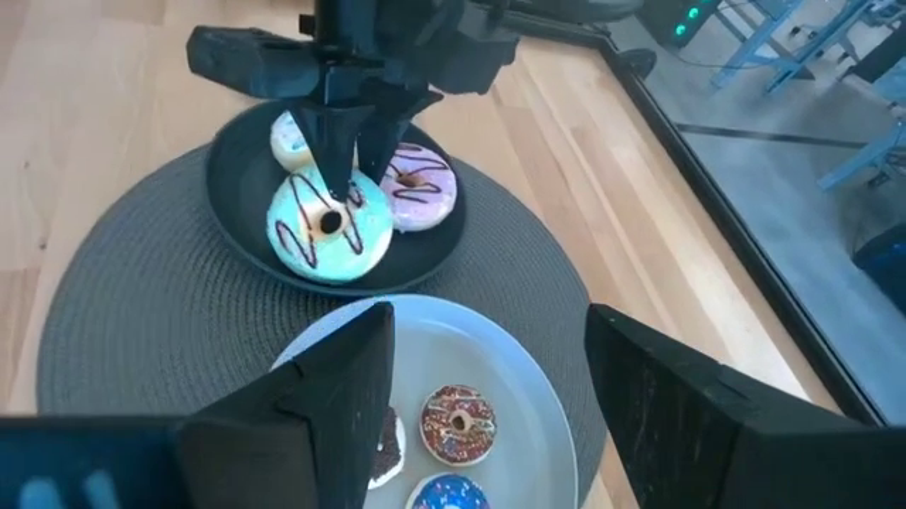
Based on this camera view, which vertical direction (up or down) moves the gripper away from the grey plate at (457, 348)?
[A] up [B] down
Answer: [A] up
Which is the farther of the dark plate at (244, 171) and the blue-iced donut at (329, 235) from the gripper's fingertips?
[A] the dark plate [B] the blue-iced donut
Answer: [A] the dark plate
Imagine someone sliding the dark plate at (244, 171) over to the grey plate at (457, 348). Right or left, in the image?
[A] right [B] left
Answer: [A] right
